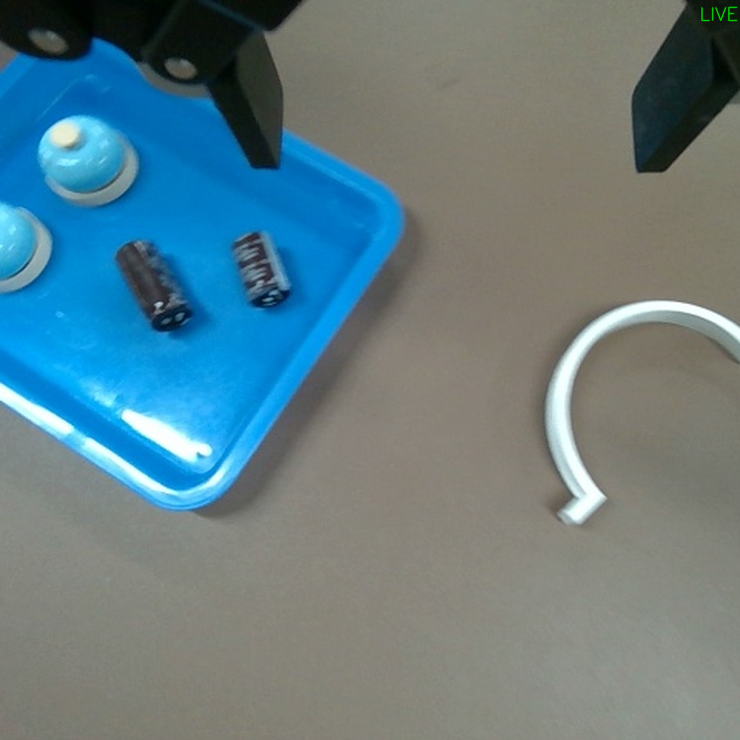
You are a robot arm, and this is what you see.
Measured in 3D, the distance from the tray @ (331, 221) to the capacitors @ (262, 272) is 7.5 cm.
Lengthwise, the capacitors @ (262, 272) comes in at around 5.2 cm.
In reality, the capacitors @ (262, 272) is 2.9 cm wide.
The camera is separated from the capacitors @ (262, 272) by 40.8 cm.
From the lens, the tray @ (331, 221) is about 45.2 cm away.
